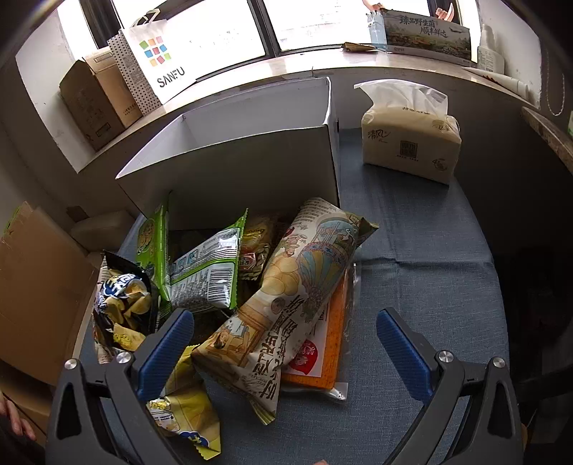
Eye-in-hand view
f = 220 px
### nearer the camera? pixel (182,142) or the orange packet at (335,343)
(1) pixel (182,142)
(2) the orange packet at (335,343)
(2) the orange packet at (335,343)

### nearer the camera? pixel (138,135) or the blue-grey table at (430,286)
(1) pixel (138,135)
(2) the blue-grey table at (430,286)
(2) the blue-grey table at (430,286)

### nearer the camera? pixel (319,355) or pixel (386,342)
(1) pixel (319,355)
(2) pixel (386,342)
(2) pixel (386,342)

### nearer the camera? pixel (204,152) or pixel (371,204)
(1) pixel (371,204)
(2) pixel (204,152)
(2) pixel (204,152)

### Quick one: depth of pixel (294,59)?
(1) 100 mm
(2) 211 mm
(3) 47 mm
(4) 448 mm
(4) 448 mm

